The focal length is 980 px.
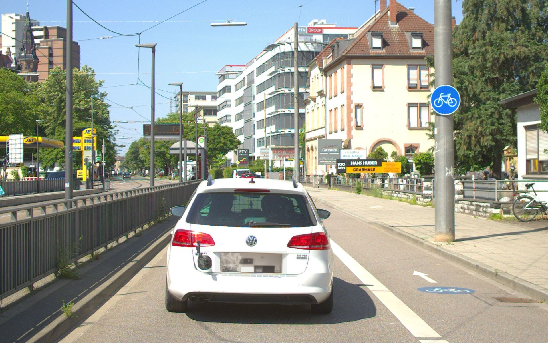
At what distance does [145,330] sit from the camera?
31.1ft

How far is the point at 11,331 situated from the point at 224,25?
38.9 metres

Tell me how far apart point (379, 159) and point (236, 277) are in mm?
65439

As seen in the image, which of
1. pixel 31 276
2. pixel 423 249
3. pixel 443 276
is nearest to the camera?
pixel 31 276

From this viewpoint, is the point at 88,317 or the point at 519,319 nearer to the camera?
the point at 88,317

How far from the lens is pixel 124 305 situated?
37.3ft

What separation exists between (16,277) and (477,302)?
18.9ft

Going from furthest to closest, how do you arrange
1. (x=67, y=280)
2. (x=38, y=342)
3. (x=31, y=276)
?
(x=67, y=280), (x=31, y=276), (x=38, y=342)

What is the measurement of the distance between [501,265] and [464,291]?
2776 mm

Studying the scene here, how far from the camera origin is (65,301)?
10.9 m

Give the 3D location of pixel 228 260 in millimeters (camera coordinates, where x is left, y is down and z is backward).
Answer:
(405, 853, -9103)

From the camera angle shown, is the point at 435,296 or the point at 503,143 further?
the point at 503,143

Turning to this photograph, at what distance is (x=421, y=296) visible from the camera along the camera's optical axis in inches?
499

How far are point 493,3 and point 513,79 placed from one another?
3691mm

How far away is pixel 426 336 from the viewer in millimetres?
9417

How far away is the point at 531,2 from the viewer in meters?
45.7

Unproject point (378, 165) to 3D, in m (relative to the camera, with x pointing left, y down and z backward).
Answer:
(-7.82, -0.16, -71.92)

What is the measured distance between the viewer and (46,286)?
11184 mm

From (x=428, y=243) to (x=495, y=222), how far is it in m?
6.78

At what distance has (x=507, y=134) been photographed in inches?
1759

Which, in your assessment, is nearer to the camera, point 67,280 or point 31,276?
point 31,276

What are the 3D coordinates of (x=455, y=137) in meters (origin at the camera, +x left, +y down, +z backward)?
(-8.53, -1.43, -45.45)

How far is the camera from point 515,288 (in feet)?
44.2
